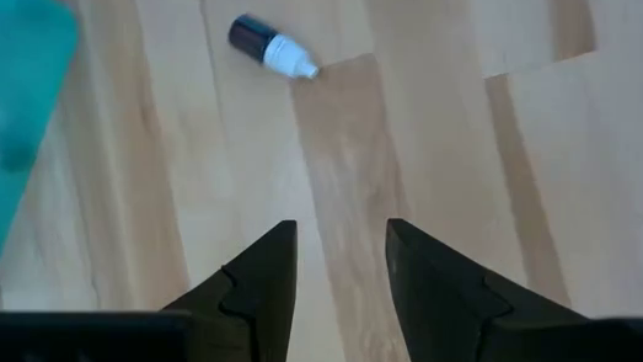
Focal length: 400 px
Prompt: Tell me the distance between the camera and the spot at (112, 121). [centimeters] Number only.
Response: 24.6

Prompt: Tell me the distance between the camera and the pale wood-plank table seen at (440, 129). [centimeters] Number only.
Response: 18.4

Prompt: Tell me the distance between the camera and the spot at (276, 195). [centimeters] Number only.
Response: 21.2

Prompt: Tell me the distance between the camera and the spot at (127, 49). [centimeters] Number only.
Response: 23.8

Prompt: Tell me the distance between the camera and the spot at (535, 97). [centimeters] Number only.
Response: 17.0

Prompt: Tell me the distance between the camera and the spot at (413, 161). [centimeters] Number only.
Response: 18.8

